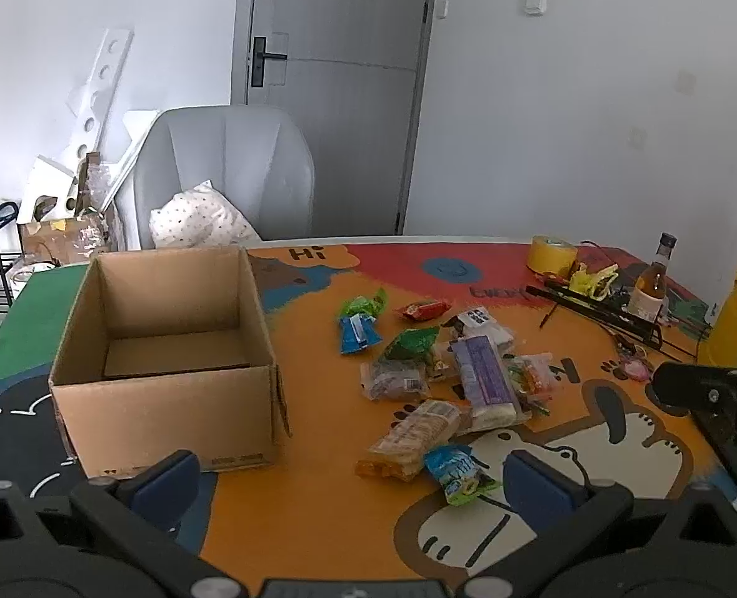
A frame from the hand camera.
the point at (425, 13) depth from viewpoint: 185.3 centimeters.
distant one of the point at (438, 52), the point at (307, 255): The point at (438, 52).
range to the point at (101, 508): 7.4 centimeters.
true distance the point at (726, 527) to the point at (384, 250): 67.5 centimeters.
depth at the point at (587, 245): 90.9 centimeters.
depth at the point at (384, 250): 72.5 centimeters.
